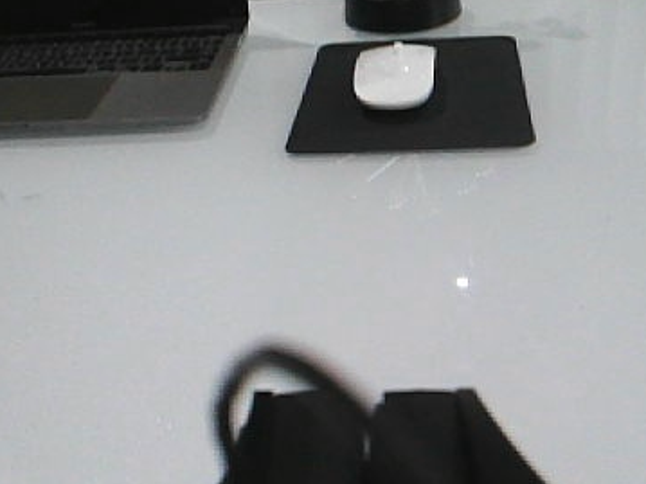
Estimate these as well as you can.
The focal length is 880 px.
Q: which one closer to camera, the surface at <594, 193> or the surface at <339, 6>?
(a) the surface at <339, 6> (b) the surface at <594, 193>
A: (b)
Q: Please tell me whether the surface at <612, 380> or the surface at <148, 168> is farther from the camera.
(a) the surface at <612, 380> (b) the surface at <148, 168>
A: (b)
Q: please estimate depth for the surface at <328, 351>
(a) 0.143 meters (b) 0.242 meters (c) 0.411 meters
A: (c)
